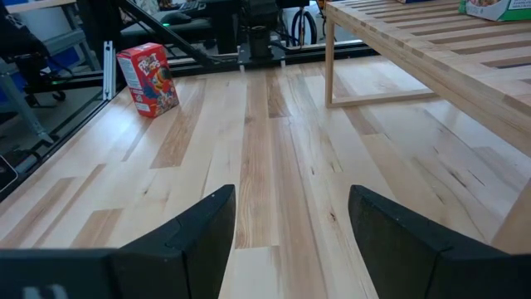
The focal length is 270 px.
> Give me the range from the camera to the green cereal box seen at (502, 12). (in millimeters) Digits only.
211
> If the gripper were to line up with the green cereal box seen at (502, 12), would it shift left or right?
right
